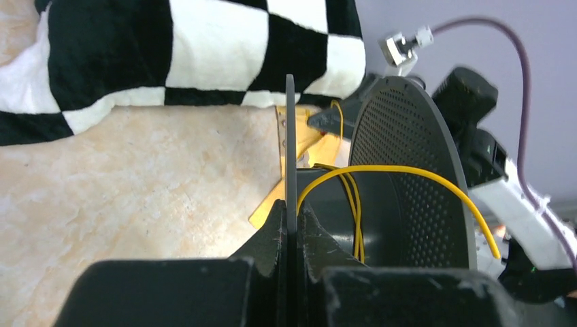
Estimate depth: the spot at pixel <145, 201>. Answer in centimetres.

Roughly 46.1 centimetres.

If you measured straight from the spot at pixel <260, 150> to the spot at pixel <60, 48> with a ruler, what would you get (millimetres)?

Around 363 millimetres.

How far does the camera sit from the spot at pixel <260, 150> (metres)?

Roughly 0.624 metres from the viewpoint.

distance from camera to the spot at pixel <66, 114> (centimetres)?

Roughly 38.4 centimetres from the viewpoint.

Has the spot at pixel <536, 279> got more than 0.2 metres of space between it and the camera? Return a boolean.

True

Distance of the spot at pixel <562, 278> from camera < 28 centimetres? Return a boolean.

False

